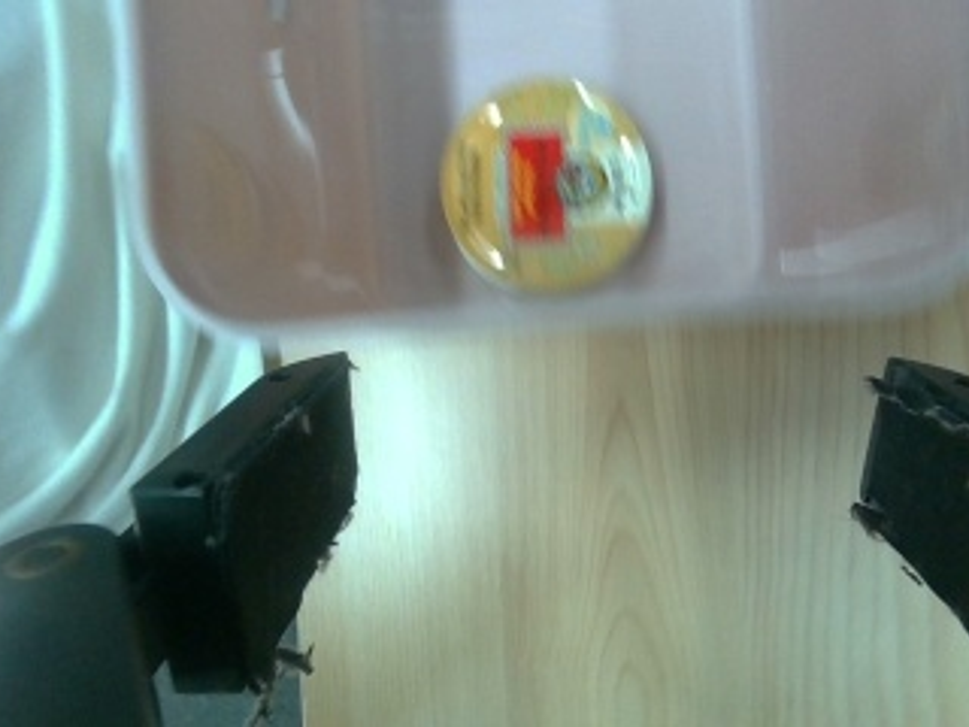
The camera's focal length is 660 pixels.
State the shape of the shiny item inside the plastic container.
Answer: Round
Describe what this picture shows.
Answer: A gripper's two black jaws are open above a light wooden surface, in front of a translucent plastic container holding a round gold object with a red patch, with pale shiny fabric to the left.
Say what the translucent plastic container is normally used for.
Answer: Holding or storing things
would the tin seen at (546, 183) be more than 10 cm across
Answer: no
